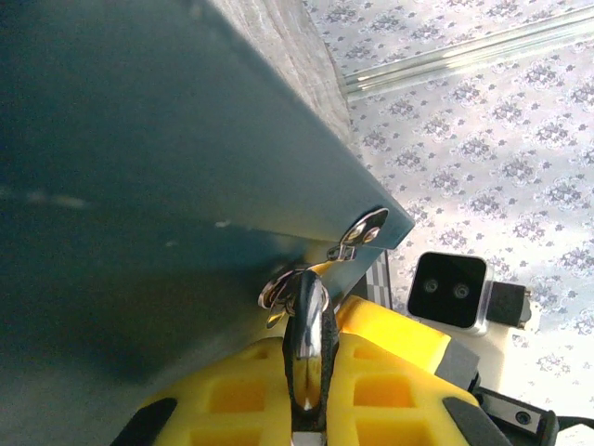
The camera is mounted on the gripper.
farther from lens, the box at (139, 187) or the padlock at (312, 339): The padlock.
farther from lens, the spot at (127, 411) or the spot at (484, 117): The spot at (484, 117).
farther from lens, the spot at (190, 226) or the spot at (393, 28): The spot at (393, 28).
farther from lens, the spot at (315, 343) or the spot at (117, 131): The spot at (315, 343).
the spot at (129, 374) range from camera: 7.0 cm.
